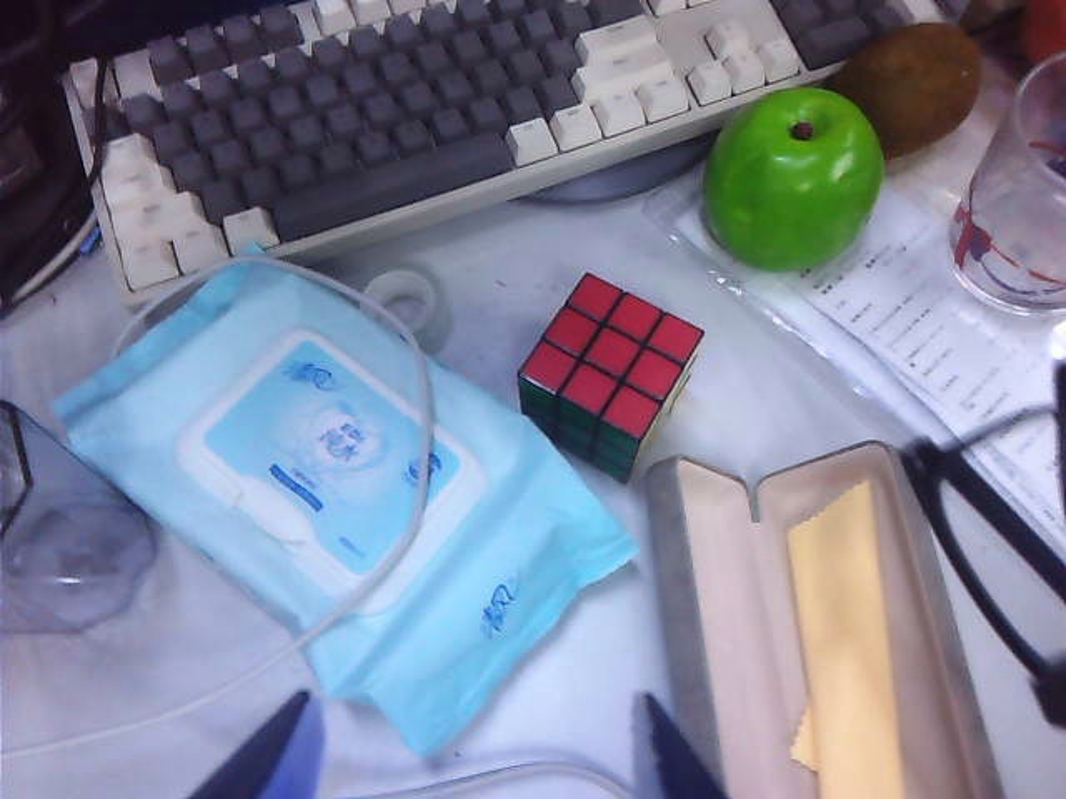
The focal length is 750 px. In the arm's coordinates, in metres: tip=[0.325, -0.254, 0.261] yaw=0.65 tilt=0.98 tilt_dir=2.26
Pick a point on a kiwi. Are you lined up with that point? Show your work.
Kiwi: at (908, 85)
Spot straight below the gripper: (552, 762)
Error right in the image ≈ 0.164 m
Error up in the image ≈ 0.287 m
Image right, in the arm's axes = (cos(yaw), sin(yaw)) = (cos(0.65), sin(0.65)) = (0.796, 0.605)
Image up, in the arm's axes = (-sin(yaw), cos(yaw)) = (-0.605, 0.796)
Move = error right * image right + error up * image up = 0.164 * (0.796, 0.605) + 0.287 * (-0.605, 0.796) = (-0.043, 0.328) m
New position = tip + move = (0.325, -0.254) + (-0.043, 0.328) = (0.282, 0.074) m
Length of the move = sqrt((-0.043)^2 + 0.328^2) = 0.331 m
Lined up (within 0.02 m)? 0.331 >= 0.02, so no
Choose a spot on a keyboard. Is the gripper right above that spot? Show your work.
Keyboard: at (418, 117)
Spot straight below the gripper: (552, 762)
Error right in the image ≈ -0.068 m
Error up in the image ≈ 0.287 m
Image right, in the arm's axes = (cos(yaw), sin(yaw)) = (cos(0.65), sin(0.65)) = (0.796, 0.605)
Image up, in the arm's axes = (-sin(yaw), cos(yaw)) = (-0.605, 0.796)
Move = error right * image right + error up * image up = -0.068 * (0.796, 0.605) + 0.287 * (-0.605, 0.796) = (-0.228, 0.187) m
New position = tip + move = (0.325, -0.254) + (-0.228, 0.187) = (0.097, -0.067) m
Length of the move = sqrt((-0.228)^2 + 0.187^2) = 0.295 m
Lined up (within 0.02 m)? 0.295 >= 0.02, so no
